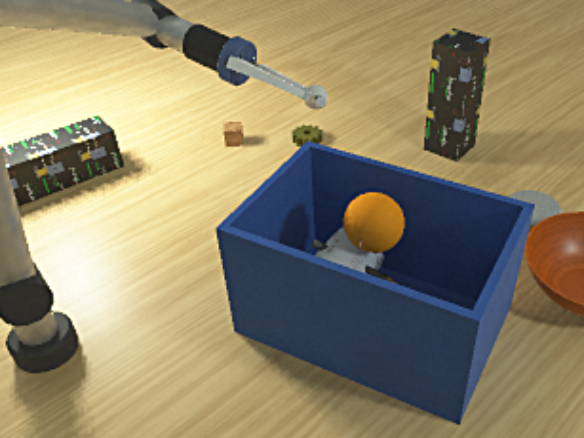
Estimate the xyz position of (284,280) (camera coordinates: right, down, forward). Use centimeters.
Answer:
(-0.6, 6.8, 69.0)

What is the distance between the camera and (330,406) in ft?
2.32

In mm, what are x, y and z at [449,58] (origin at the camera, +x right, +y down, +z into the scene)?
(250, -251, 977)

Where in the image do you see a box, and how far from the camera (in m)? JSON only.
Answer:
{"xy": [61, 159], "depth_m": 1.046}

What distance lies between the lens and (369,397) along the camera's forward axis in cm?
71.3

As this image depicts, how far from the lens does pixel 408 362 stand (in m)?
0.66

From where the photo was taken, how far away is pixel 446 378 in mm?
640

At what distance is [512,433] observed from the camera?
660mm

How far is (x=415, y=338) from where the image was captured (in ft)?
2.06

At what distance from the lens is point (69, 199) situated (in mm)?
1052

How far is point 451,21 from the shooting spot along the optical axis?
1548mm
